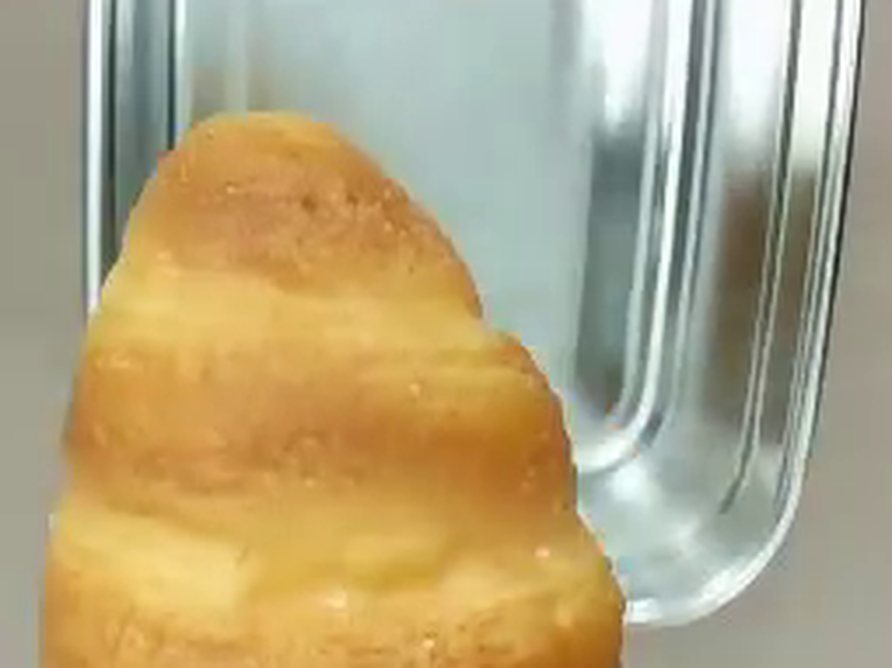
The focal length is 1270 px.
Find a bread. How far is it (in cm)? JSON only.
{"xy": [330, 652], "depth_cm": 9.4}
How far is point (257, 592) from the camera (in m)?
0.096
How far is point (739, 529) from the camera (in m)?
0.228
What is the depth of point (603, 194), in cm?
25.8
